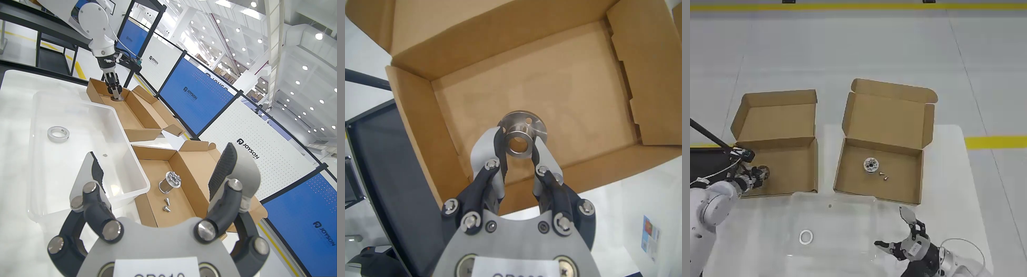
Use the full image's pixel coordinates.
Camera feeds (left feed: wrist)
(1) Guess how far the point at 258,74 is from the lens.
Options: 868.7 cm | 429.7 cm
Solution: 429.7 cm
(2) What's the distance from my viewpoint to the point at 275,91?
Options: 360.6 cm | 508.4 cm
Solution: 508.4 cm
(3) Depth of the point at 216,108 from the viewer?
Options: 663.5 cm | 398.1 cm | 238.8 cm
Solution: 238.8 cm
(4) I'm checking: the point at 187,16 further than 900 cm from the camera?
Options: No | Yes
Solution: No
